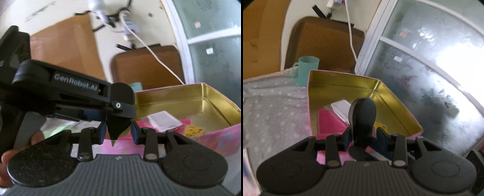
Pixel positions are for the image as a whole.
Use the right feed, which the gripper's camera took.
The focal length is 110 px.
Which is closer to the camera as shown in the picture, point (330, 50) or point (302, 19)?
point (302, 19)

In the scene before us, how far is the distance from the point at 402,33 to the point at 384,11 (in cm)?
15.4

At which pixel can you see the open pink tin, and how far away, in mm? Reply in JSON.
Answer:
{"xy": [348, 78], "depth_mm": 426}

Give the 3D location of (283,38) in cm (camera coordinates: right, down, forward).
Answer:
(-27.4, -21.5, 24.8)

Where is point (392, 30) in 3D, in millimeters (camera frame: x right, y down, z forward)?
(125, -343, 438)

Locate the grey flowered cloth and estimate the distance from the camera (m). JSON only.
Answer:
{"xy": [273, 108], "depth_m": 0.240}

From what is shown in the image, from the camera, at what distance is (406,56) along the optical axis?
439 millimetres

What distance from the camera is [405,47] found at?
42.4 cm

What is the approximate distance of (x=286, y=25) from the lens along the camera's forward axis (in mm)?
225

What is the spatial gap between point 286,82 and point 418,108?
547mm

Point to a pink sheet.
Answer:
(330, 123)

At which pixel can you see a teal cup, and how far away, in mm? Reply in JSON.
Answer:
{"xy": [307, 69], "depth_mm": 338}

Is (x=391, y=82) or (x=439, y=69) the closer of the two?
(x=439, y=69)

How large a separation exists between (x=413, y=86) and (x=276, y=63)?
0.551m

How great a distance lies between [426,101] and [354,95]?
304 mm

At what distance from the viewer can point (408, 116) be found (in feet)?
1.158

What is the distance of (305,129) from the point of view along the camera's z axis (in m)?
0.242

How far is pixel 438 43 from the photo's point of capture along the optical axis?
1.092ft

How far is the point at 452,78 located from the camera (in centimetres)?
33.0

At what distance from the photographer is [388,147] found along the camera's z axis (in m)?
0.103

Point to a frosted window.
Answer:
(431,67)

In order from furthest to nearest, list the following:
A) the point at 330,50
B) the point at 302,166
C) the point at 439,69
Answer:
the point at 330,50 > the point at 439,69 > the point at 302,166
